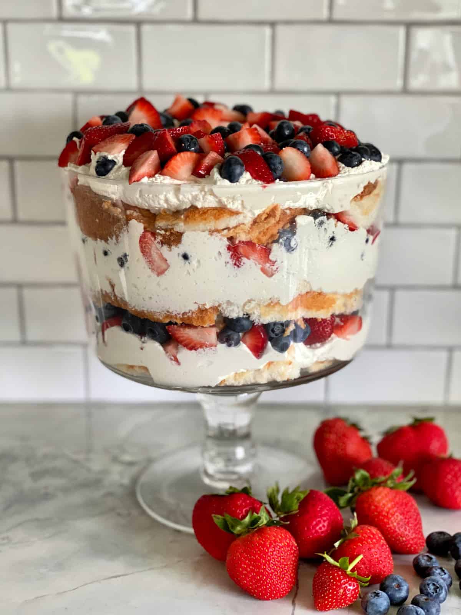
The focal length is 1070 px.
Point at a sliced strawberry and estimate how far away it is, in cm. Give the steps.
Location: (193, 336)
Edge pixels: (168, 331), (217, 340)
Size in the image = √((217 - 168)² + (340 - 331)²) = 50 px
True size ≈ 3.6 cm
Depth = focal length × true size / size in the image = 1070 × 3.6 / 50 = 77.0 cm
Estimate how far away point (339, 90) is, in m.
0.975
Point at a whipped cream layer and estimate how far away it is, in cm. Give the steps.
Location: (227, 281)
Edge pixels: (90, 276), (375, 262)
Size in the image = √((375 - 90)² + (276 - 262)²) = 285 px
True size ≈ 20.2 cm
Depth = focal length × true size / size in the image = 1070 × 20.2 / 285 = 75.8 cm
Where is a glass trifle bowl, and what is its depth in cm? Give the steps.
Location: (224, 300)
Edge pixels: (187, 530), (242, 158)
Size in the image = √((242 - 187)² + (530 - 158)²) = 376 px
True size ≈ 27.0 cm
Depth = focal length × true size / size in the image = 1070 × 27.0 / 376 = 76.8 cm
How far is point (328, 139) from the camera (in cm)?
78.6
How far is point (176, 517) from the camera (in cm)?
86.5
